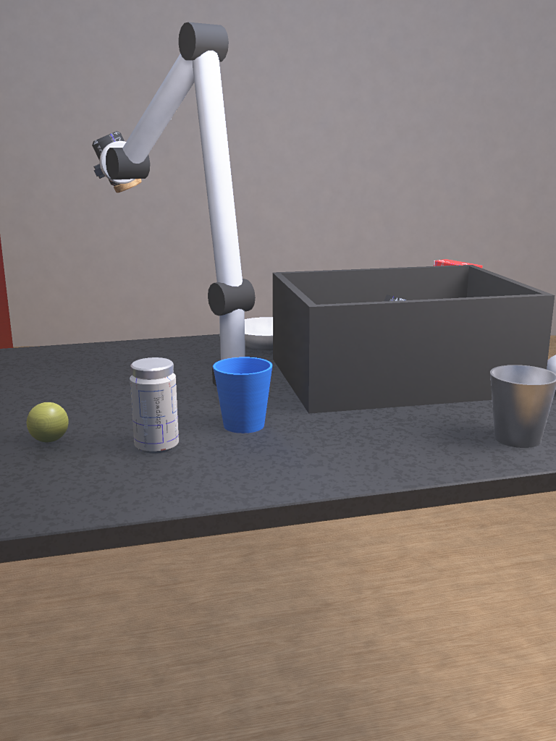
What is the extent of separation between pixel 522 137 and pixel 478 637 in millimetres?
3187

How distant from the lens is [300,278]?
1392mm

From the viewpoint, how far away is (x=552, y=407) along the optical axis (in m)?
1.183

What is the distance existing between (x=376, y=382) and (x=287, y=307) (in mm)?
213

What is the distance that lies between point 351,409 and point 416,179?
130.29 inches

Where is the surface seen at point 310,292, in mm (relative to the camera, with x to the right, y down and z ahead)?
(62, -147, 1405)

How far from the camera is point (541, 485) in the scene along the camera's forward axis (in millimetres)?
961

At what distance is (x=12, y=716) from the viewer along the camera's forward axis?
5.179 feet

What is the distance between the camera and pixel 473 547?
2.217 meters

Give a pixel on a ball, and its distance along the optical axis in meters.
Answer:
[47, 422], 1.028 meters

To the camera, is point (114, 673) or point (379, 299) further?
point (114, 673)

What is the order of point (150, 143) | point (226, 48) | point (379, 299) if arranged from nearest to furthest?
point (226, 48), point (150, 143), point (379, 299)

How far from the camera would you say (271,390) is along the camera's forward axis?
1269mm

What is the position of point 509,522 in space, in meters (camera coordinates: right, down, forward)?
(0.731, 0.482, 2.356)

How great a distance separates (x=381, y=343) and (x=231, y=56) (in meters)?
3.267

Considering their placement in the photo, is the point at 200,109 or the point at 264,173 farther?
the point at 264,173

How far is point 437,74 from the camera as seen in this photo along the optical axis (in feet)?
13.281

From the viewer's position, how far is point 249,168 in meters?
4.136
